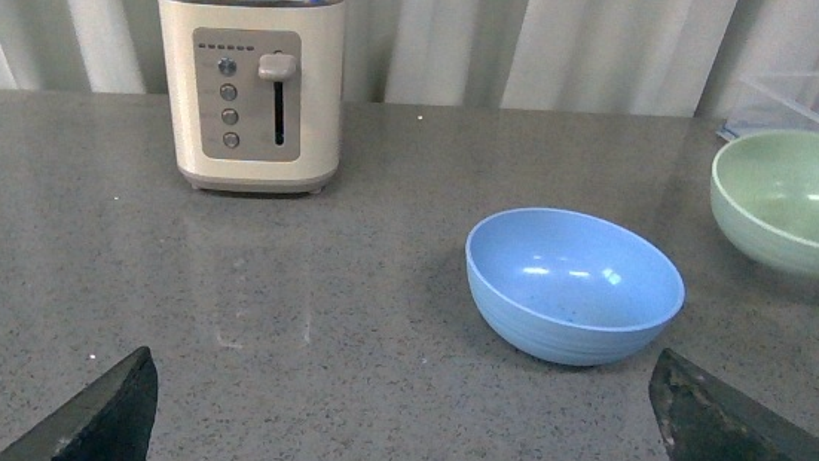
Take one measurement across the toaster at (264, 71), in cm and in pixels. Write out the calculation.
Actual span ≈ 14.2 cm
Opposite edges: (167, 71), (342, 71)
Span in pixels = 342 − 167 = 175 px
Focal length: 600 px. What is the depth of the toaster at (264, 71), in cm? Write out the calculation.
Depth = focal length × actual span / span in pixels = 600 × 14.2 / 175 = 48.7 cm
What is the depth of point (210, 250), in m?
0.470
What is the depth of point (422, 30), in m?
0.716
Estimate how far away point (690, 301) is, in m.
0.436
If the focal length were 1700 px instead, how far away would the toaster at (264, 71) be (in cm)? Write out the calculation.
Depth = focal length × actual span / span in pixels = 1700 × 14.2 / 175 = 137.9 cm
